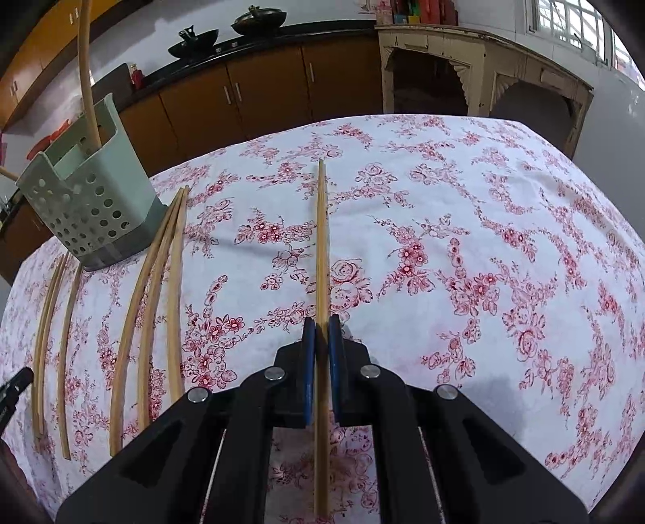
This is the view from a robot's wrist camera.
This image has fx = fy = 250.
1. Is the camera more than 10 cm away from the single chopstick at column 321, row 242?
Yes.
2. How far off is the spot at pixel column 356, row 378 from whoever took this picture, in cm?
7.6 cm.
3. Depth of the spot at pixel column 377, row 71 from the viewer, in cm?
103.3 cm.
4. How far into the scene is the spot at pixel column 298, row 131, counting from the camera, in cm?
29.4 cm.
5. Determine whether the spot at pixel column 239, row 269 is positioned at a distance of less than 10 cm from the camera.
No.
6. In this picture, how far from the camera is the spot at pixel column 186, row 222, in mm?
207 mm.
